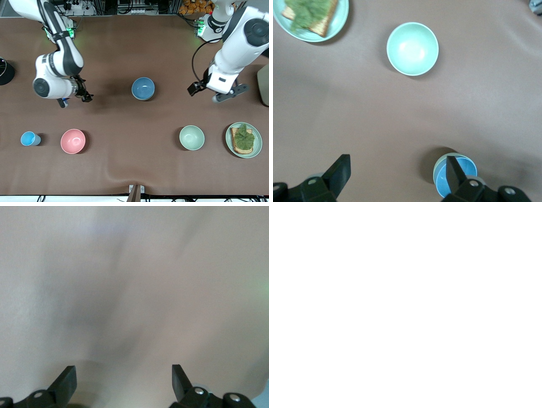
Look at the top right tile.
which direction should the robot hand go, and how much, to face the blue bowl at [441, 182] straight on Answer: Right 11.3 centimeters; down 21.6 centimeters
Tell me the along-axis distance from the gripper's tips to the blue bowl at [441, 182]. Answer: 32.6 centimeters
